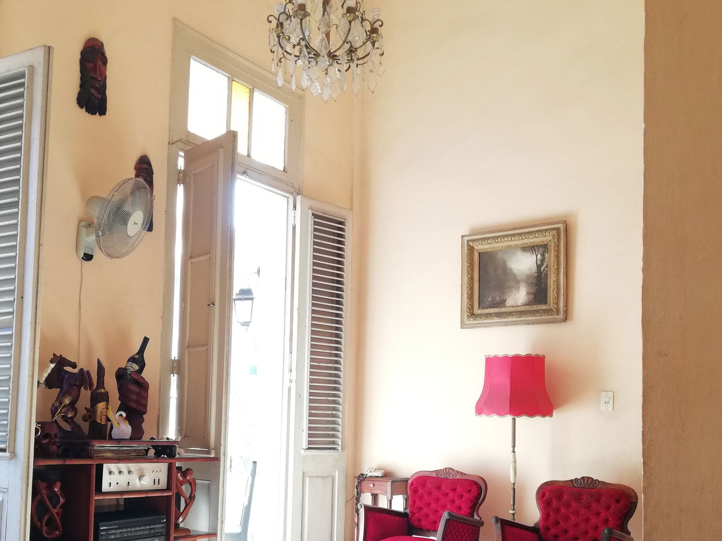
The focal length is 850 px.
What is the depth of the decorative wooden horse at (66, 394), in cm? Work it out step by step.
Endpoints: (64, 357), (65, 430)
Actual span ≈ 34.0 cm
Apparent span = sqrt((65 - 64)^2 + (430 - 357)^2) = 73 px
Depth = focal length * actual span / apparent span = 850 * 34.0 / 73 = 395.9 cm
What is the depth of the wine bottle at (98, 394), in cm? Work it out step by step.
Endpoints: (100, 360), (95, 439)
Actual span ≈ 37.7 cm
Apparent span = sqrt((100 - 95)^2 + (439 - 360)^2) = 79 px
Depth = focal length * actual span / apparent span = 850 * 37.7 / 79 = 405.6 cm
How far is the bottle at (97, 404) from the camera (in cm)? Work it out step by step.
Endpoints: (99, 359), (94, 439)
Actual span ≈ 38.1 cm
Apparent span = sqrt((99 - 94)^2 + (439 - 359)^2) = 80 px
Depth = focal length * actual span / apparent span = 850 * 38.1 / 80 = 404.8 cm
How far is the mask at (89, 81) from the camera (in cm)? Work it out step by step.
Endpoints: (92, 37), (91, 115)
Actual span ≈ 40.4 cm
Apparent span = sqrt((92 - 91)^2 + (115 - 37)^2) = 78 px
Depth = focal length * actual span / apparent span = 850 * 40.4 / 78 = 440.3 cm
